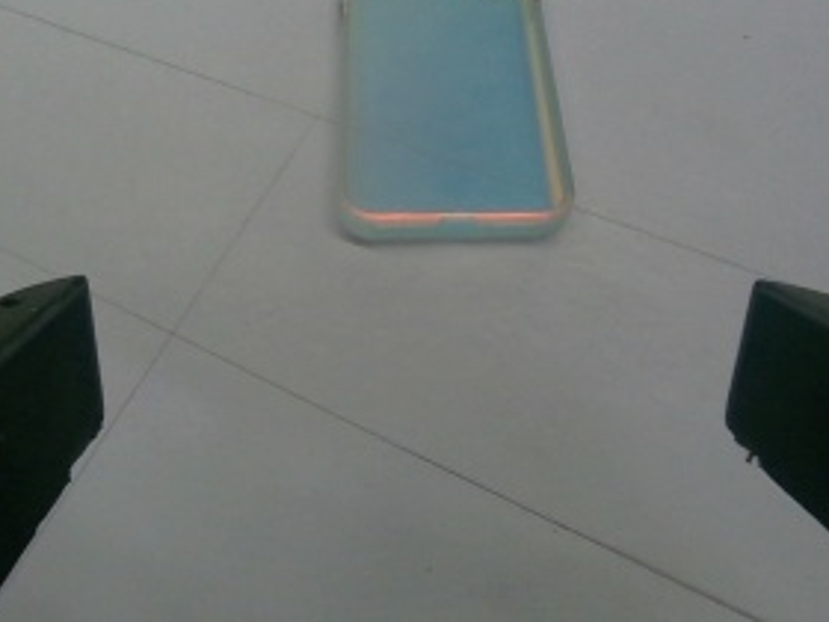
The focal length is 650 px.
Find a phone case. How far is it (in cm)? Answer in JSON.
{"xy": [454, 143], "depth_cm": 22.3}
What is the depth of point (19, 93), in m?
0.250
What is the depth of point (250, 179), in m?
0.223
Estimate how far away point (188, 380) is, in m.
0.191
